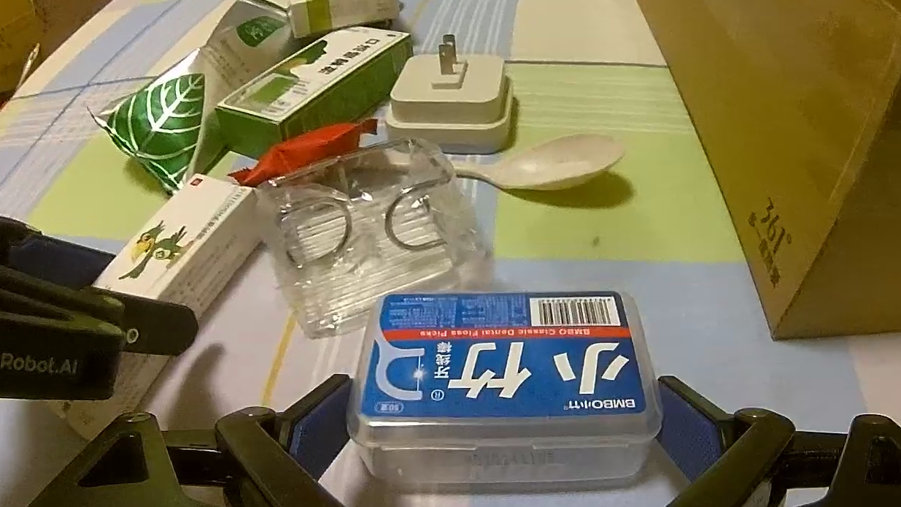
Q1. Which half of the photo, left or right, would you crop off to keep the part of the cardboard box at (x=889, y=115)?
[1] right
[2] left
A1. 2

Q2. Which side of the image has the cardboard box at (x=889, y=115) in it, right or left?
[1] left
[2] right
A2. 2

